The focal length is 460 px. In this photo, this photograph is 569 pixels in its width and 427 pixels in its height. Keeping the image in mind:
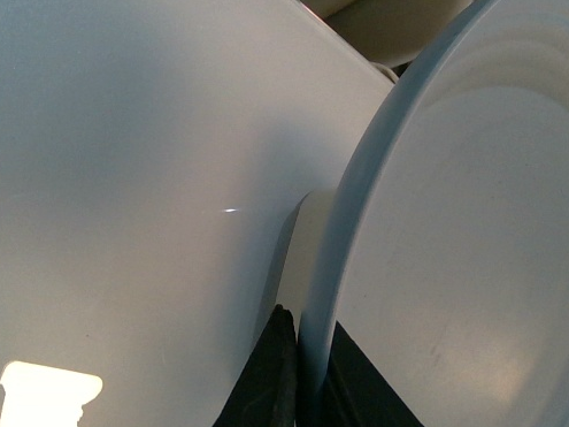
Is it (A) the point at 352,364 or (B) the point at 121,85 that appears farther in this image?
(B) the point at 121,85

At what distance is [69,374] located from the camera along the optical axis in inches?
13.37

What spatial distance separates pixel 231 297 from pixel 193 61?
0.754ft

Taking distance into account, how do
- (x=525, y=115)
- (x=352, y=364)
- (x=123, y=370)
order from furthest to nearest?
(x=123, y=370) > (x=525, y=115) > (x=352, y=364)

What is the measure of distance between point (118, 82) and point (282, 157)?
0.186 meters

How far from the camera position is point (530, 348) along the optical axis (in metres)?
0.175

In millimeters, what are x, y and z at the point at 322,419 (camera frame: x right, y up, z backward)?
(6, -35, -78)

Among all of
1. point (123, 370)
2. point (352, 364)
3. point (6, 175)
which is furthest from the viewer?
point (123, 370)

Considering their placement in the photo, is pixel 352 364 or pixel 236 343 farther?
pixel 236 343

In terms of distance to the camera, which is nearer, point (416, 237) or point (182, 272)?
point (416, 237)

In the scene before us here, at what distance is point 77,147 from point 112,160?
0.096ft

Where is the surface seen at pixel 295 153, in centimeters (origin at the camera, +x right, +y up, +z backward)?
(1.2, 6.6, -51.2)

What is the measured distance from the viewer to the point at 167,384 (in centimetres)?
39.0

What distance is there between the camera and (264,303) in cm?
46.5

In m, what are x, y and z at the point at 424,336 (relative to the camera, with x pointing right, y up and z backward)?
(0.041, -0.036, -0.137)

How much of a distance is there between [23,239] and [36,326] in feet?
0.213

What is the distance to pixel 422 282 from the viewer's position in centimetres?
13.3

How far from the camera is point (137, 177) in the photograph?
0.391 m

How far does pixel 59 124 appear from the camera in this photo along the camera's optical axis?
35.3cm

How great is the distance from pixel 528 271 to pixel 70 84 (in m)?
0.348

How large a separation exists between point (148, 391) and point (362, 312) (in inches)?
12.49

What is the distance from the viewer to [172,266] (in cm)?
40.5

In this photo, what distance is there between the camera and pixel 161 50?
41.8 centimetres
